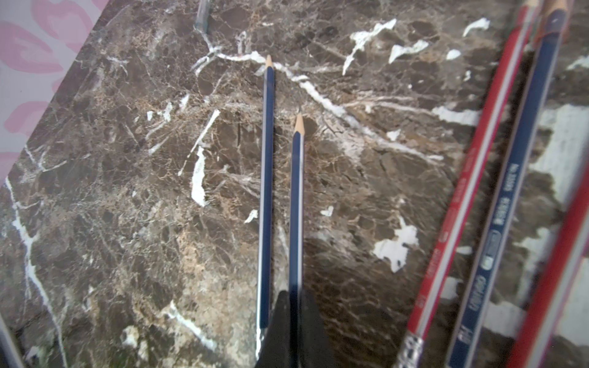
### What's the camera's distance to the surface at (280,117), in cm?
Estimated at 14 cm.

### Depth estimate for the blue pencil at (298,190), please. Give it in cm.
Roughly 11 cm from the viewpoint.

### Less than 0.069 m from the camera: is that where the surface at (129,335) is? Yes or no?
No

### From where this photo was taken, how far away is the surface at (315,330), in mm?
It's 70 mm away.

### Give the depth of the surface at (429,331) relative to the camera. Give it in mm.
89 mm from the camera.

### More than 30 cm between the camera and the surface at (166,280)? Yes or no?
No

